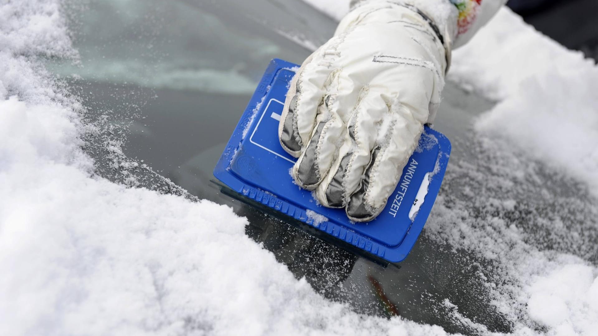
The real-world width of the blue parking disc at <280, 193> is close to 6in.
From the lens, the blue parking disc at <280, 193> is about 15in away.
